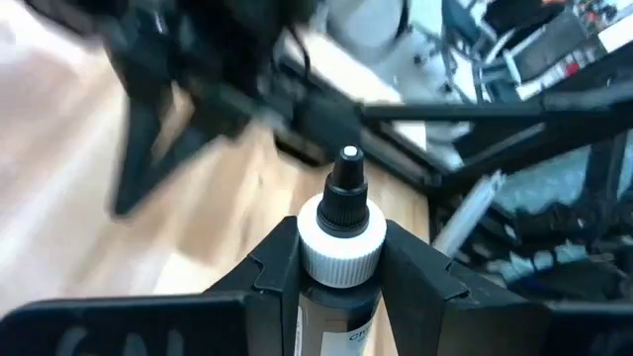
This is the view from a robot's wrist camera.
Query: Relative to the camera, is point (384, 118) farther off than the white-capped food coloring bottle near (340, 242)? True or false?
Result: true
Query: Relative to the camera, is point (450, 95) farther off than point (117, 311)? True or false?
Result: true
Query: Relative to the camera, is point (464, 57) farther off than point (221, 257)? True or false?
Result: true
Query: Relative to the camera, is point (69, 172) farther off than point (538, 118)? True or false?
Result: false
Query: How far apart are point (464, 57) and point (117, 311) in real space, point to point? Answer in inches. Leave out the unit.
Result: 140
